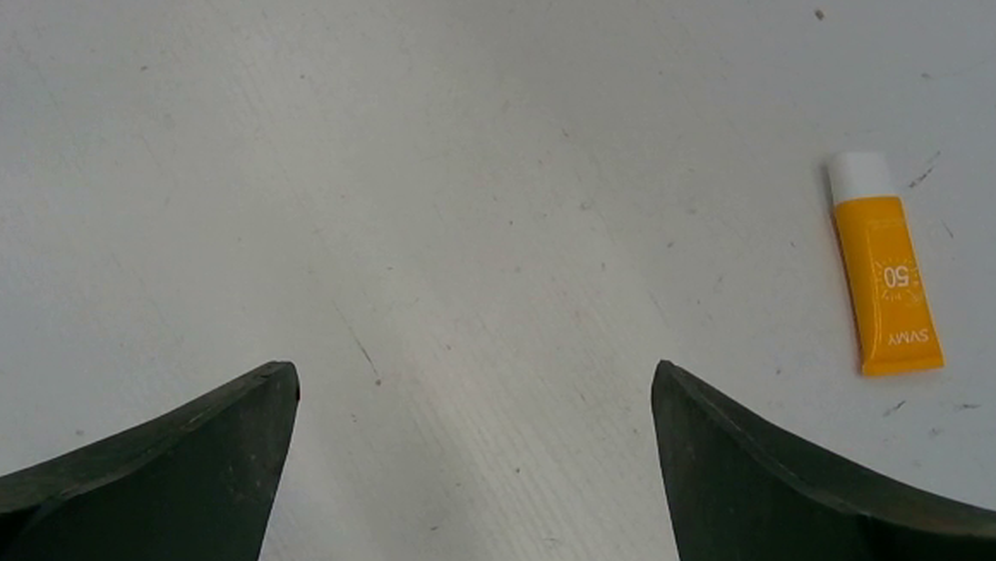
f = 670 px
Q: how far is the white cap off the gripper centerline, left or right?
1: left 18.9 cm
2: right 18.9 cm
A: 2
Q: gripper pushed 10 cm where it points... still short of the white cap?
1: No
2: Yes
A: 2
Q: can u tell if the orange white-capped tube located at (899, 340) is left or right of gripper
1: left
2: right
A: 2
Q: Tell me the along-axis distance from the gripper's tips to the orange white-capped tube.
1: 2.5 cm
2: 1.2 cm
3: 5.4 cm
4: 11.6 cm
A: 4
